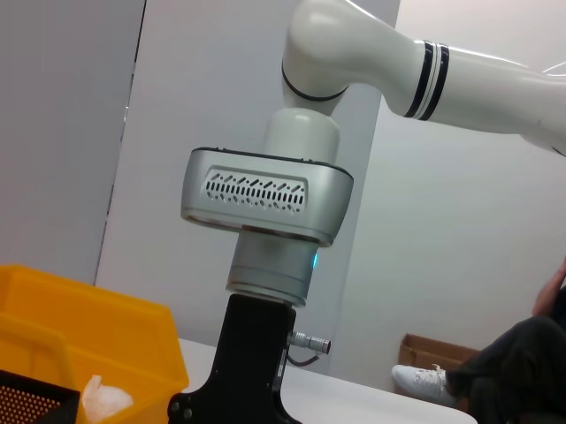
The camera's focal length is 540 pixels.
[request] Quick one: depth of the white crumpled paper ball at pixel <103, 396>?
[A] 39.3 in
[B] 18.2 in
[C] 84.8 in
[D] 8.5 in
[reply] [B]
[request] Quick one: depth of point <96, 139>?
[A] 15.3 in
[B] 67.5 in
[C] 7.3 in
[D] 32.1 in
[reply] [D]
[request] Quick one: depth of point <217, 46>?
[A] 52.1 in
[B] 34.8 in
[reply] [B]
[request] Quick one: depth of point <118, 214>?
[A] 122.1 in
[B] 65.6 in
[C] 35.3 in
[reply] [C]
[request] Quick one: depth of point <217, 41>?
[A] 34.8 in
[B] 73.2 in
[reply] [A]
